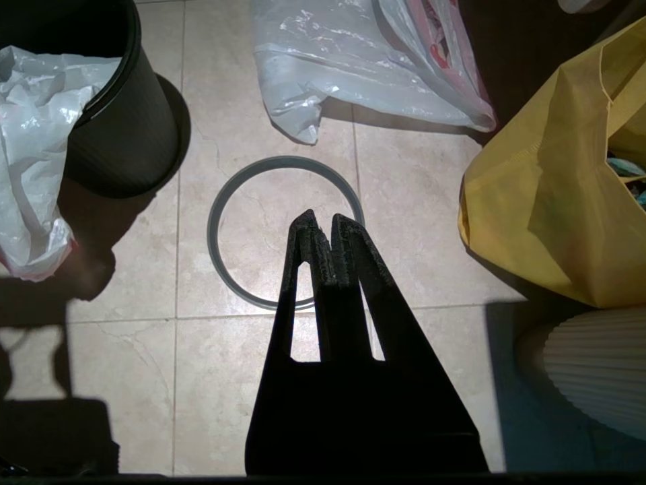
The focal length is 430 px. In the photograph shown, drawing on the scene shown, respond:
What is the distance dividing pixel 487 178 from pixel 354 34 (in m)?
0.322

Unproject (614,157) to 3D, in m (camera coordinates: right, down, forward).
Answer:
(0.347, -0.101, 0.531)

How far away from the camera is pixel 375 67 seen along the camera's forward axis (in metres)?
0.696

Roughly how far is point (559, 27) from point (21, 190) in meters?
0.874

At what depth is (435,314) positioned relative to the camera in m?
0.663

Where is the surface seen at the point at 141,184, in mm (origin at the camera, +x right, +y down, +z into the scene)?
(-289, -92, 669)

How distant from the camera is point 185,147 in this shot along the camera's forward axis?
71.4cm

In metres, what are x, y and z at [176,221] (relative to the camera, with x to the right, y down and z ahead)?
(-0.238, -0.033, 0.687)

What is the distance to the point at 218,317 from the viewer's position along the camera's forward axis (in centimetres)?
65.5

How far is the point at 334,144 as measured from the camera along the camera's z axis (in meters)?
0.726

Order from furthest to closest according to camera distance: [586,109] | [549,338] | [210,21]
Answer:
[210,21] > [549,338] > [586,109]

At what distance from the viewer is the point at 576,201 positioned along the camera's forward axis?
1.647ft

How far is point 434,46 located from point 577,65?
9.64 inches

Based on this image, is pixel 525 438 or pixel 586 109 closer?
pixel 586 109

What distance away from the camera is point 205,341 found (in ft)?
2.120

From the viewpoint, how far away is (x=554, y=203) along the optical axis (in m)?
0.537

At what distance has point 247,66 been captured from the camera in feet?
2.461

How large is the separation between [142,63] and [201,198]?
0.237m

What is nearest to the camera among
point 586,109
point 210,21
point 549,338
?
point 586,109

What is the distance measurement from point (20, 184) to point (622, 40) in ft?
1.966

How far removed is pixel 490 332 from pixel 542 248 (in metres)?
0.157

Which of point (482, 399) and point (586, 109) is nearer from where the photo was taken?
point (586, 109)
